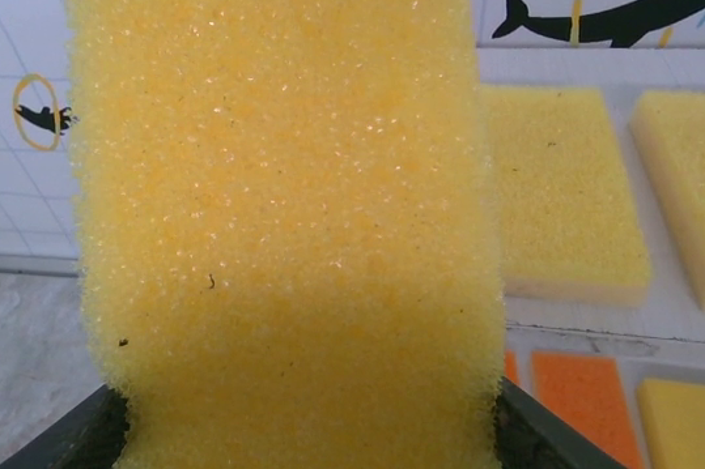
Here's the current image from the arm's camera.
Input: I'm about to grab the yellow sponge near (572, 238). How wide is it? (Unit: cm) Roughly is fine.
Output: 5 cm
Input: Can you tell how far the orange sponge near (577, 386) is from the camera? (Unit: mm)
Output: 431 mm
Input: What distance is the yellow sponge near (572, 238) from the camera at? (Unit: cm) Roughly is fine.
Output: 20 cm
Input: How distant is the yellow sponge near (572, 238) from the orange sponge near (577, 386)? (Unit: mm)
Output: 305 mm
